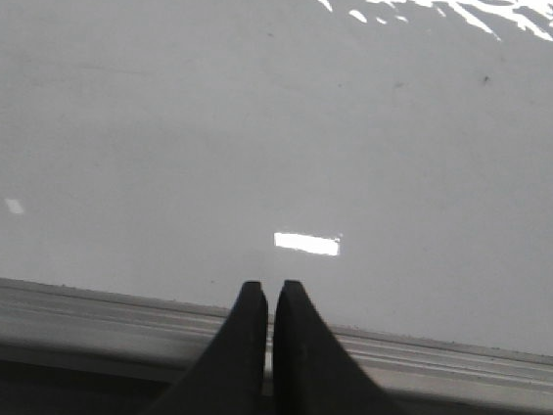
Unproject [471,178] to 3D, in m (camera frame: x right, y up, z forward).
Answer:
(0.069, 0.010, 0.172)

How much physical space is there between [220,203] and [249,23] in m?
0.064

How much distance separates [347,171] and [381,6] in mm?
60

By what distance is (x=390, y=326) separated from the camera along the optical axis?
0.568 feet

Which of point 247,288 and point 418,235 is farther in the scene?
point 418,235

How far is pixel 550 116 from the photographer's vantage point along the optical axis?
0.173 meters

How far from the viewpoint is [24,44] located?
0.161 meters

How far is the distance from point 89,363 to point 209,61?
0.352 ft

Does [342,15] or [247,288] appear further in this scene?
[342,15]

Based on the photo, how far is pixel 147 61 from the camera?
164mm

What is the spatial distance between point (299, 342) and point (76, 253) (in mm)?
107

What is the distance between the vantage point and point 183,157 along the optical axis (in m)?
0.166

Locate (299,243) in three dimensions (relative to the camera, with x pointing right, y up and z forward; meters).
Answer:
(0.008, -0.012, 0.170)

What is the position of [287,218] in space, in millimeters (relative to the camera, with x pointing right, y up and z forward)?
(4, -4, 169)

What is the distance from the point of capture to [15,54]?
0.161 metres

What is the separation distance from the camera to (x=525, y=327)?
0.176 m

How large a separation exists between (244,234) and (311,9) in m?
0.082

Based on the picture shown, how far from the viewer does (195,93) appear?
165mm

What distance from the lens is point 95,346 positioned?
0.158 metres

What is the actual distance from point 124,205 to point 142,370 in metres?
0.054

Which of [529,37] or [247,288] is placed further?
[529,37]
